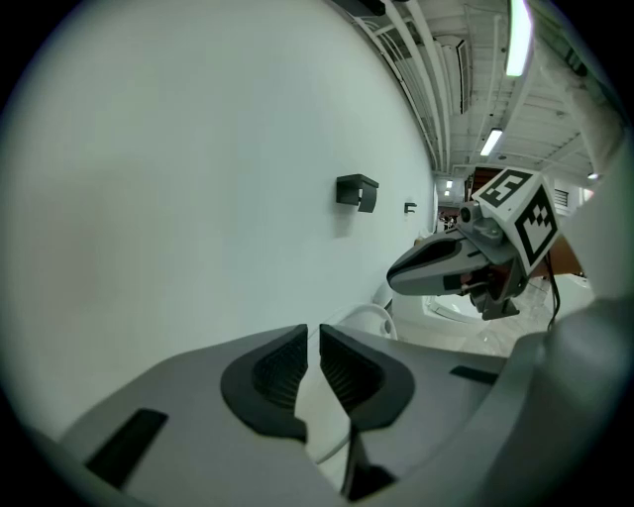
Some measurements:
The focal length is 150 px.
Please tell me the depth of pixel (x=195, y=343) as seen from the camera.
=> It's about 27.3 centimeters away.
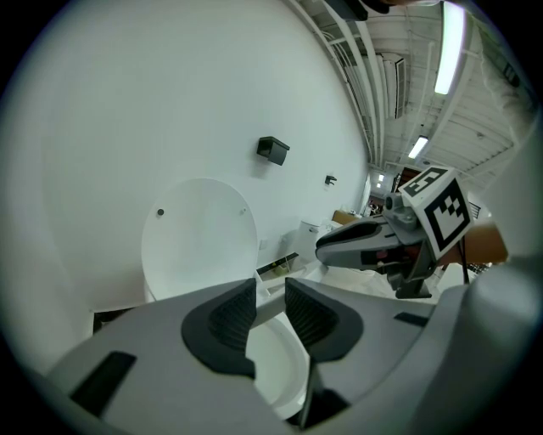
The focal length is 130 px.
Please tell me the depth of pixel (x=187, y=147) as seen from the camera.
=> It's about 45.9 centimeters away.
